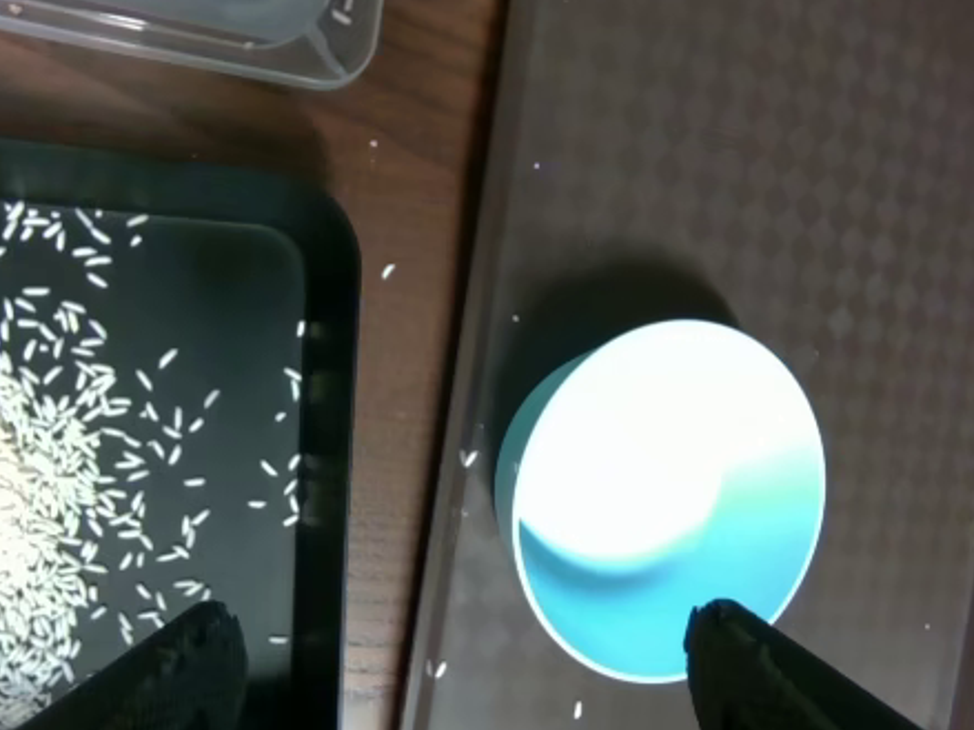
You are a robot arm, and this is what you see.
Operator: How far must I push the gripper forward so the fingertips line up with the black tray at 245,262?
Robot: 0.152 m
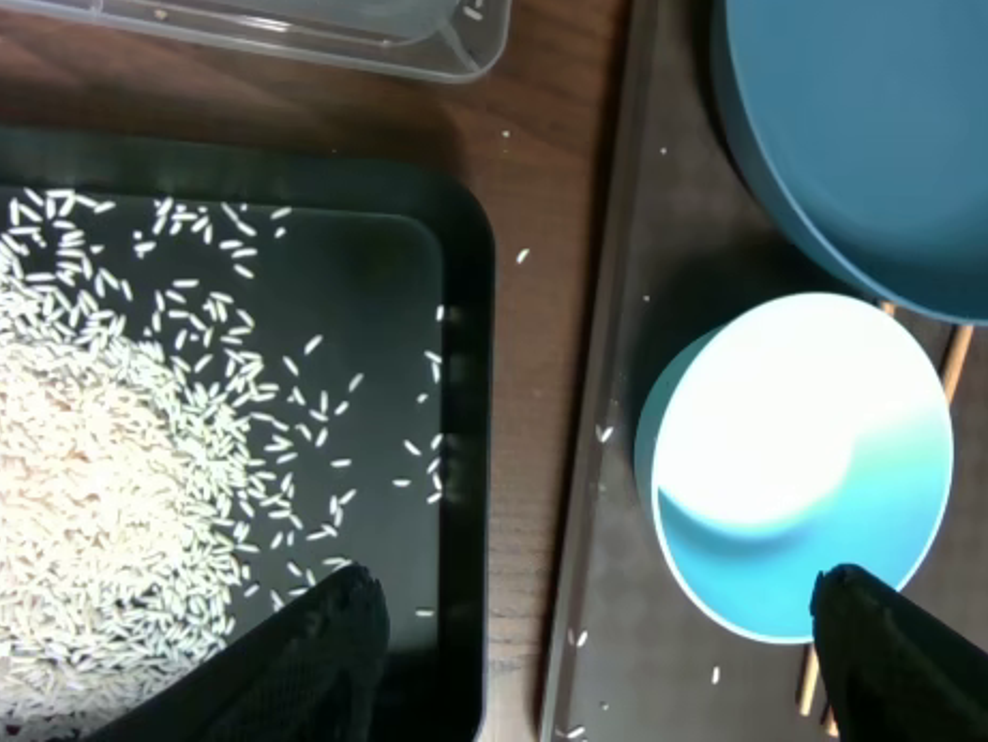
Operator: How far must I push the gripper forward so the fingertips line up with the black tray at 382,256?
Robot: 0.151 m
